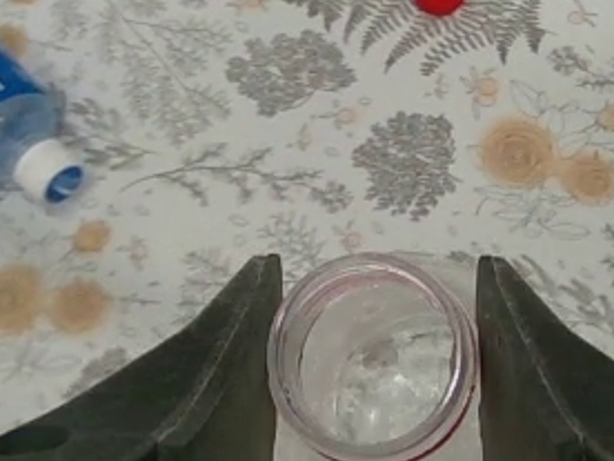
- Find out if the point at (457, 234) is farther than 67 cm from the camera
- No.
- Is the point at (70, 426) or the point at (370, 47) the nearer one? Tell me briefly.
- The point at (70, 426), by the look of it.
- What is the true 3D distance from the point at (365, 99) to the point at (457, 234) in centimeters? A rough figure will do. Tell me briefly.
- Straight line: 9 cm.
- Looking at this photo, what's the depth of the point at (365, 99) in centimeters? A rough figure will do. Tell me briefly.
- Somewhere near 49 cm.
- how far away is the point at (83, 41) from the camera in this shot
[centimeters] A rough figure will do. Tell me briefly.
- About 54 cm.
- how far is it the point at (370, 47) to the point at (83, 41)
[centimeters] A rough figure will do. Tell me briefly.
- Estimated: 18 cm.
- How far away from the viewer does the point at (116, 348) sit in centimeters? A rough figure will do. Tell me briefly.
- Close to 48 cm.
